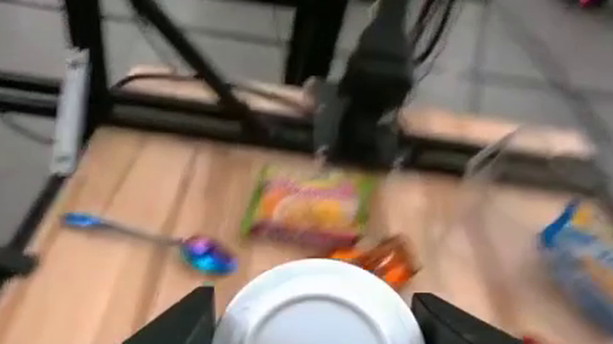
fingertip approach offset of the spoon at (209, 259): 35 cm
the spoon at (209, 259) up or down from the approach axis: Down
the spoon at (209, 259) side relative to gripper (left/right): Left
